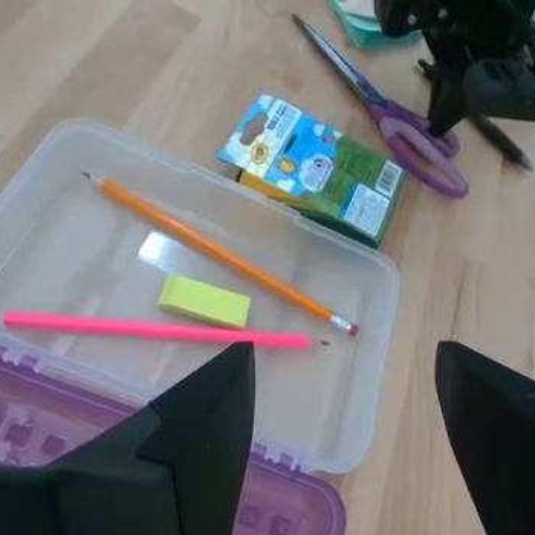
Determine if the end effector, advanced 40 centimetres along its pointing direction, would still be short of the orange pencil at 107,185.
Nope.
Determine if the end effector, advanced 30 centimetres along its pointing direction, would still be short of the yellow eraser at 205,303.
Nope.
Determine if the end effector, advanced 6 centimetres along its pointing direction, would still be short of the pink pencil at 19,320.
Yep.
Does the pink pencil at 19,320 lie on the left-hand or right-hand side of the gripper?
left
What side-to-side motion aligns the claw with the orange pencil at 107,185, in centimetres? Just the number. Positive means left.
13
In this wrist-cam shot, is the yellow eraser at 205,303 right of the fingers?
Nope.
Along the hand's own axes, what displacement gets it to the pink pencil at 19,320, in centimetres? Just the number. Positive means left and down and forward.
[15, 5, 13]
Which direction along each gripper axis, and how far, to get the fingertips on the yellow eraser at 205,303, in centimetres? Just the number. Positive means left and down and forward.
[7, 5, 16]
